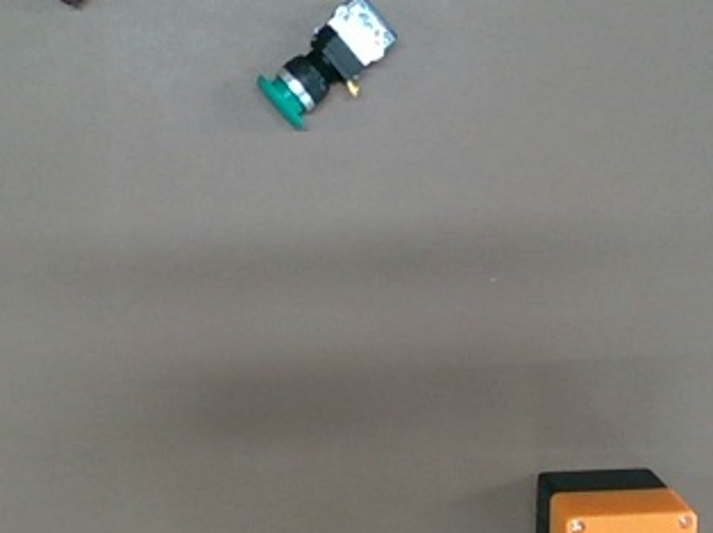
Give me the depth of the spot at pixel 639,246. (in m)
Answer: 0.555 m
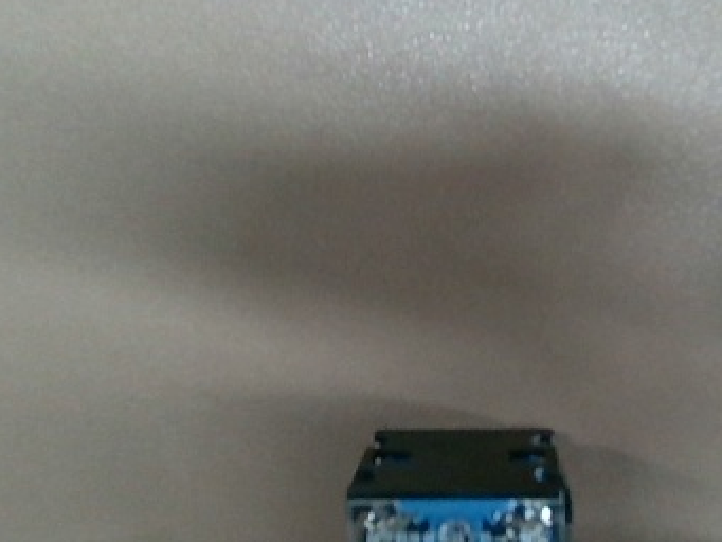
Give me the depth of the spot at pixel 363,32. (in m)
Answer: 0.133 m
